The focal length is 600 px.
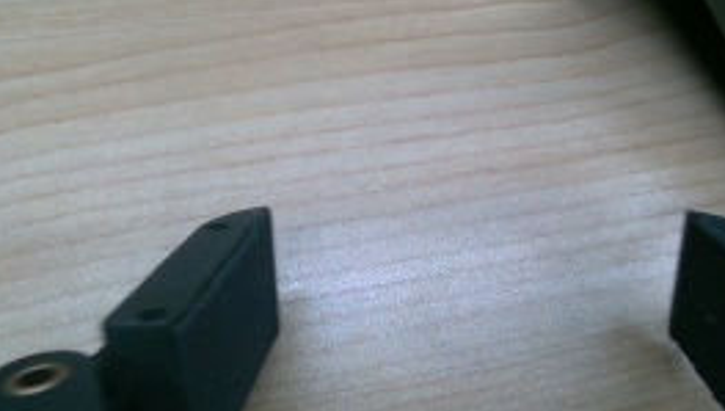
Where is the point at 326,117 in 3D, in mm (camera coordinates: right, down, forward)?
(-8, -19, 134)

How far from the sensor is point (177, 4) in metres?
0.152

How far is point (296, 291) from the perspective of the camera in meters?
0.114

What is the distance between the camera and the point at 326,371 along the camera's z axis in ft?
0.348

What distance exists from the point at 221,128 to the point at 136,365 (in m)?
0.076

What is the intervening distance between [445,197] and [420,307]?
25 millimetres

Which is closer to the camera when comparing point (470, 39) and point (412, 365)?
point (412, 365)

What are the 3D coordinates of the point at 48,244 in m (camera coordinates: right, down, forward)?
(-0.060, 0.007, 0.120)

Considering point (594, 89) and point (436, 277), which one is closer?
point (436, 277)

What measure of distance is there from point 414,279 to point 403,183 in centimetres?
2.2

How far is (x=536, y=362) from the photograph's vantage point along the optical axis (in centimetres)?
10.5

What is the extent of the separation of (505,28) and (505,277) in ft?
0.219

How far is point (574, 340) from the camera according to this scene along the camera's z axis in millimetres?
107

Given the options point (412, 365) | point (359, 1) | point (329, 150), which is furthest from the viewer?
point (359, 1)

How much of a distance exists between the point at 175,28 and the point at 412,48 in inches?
2.24

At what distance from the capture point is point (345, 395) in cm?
10.4

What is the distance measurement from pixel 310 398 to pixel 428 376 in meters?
0.021

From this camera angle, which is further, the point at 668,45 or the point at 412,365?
the point at 668,45

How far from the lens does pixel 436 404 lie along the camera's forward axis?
10.2cm

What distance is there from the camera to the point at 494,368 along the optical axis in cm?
10.5

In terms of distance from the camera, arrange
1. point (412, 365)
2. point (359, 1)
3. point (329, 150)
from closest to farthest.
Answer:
1. point (412, 365)
2. point (329, 150)
3. point (359, 1)

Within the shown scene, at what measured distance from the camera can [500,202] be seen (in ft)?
0.400

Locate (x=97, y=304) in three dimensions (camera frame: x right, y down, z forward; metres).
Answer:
(-0.048, 0.018, 0.114)
